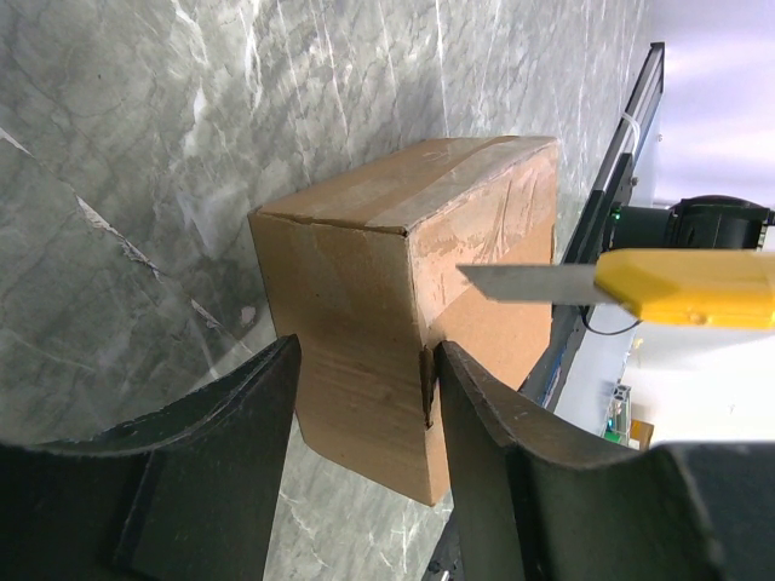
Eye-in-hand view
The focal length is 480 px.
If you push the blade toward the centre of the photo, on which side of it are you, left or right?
right
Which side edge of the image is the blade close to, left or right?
right
